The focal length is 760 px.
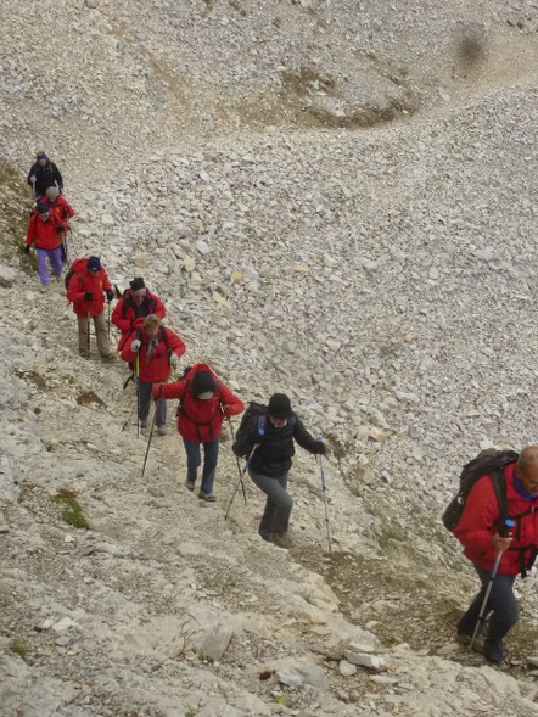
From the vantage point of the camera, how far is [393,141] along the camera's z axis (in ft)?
84.0

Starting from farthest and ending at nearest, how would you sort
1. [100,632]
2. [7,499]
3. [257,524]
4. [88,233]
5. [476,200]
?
[476,200], [88,233], [257,524], [7,499], [100,632]

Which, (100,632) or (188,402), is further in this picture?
(188,402)

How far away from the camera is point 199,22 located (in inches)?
1087

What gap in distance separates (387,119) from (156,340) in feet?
62.8

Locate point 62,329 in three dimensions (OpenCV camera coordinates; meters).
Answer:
(-4.07, -0.57, 15.02)

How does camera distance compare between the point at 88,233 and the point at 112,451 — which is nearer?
the point at 112,451

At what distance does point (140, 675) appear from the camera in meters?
6.86

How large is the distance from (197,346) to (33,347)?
3772mm

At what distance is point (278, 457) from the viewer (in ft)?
34.4

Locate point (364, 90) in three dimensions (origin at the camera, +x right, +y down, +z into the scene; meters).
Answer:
(3.59, -10.02, 28.83)

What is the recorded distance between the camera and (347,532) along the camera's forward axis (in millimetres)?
12803

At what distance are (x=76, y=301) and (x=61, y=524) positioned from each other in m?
5.51

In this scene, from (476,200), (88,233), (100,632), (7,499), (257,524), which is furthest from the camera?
(476,200)

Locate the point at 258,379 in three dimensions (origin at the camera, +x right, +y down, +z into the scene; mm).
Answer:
(-220, 449, 16190)

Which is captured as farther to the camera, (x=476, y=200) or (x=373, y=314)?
(x=476, y=200)

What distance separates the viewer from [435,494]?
50.7 ft

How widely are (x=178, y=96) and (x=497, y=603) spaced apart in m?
20.5

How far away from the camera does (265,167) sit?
72.6 feet

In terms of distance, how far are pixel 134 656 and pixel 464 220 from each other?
18.7 meters

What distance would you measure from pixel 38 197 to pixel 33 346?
16.5 ft

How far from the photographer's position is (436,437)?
16.7 meters

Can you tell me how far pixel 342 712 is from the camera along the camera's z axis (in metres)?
7.24
